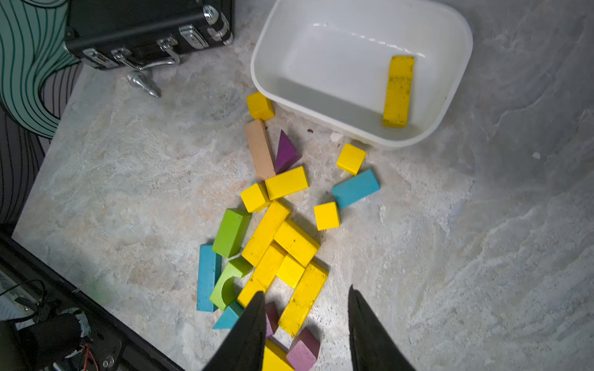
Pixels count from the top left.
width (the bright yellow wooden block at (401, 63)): 3.1 centimeters.
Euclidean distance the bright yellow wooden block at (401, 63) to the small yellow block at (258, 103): 20.7 centimeters.
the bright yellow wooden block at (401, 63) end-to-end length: 9.3 centimeters.
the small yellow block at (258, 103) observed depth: 31.1 centimeters.
